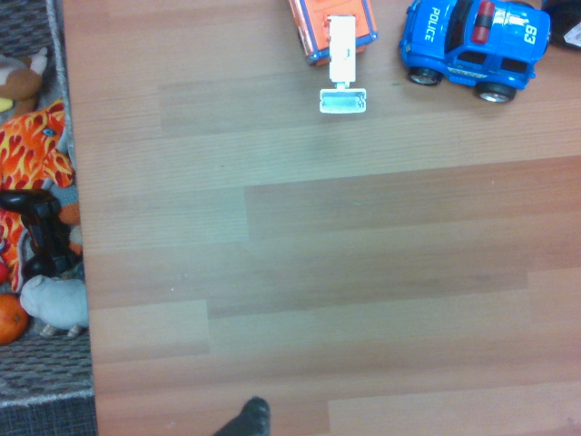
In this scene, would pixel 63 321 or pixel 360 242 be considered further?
pixel 63 321

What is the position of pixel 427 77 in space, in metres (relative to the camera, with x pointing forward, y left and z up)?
(0.421, -0.103, 0.103)

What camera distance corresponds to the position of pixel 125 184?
0.438 metres

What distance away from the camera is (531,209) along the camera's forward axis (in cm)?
43.1

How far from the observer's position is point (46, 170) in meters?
0.865

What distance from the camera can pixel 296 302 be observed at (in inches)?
17.15

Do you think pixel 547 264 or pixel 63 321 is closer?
pixel 547 264

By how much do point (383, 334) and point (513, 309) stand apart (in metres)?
0.102

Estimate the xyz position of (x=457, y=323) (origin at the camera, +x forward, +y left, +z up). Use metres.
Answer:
(0.433, -0.129, -0.087)

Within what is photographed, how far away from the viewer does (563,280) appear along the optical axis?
43.1cm

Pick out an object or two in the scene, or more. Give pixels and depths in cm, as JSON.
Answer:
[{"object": "orange truck", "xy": [331, 31], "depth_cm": 38.9}, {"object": "blue police car", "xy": [474, 41], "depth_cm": 38.4}]

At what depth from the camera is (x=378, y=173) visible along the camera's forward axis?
436 millimetres

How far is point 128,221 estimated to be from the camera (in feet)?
1.436

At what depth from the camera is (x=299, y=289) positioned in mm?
436

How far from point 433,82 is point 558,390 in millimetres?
257

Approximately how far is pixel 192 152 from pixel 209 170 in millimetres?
19

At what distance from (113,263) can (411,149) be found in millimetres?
252
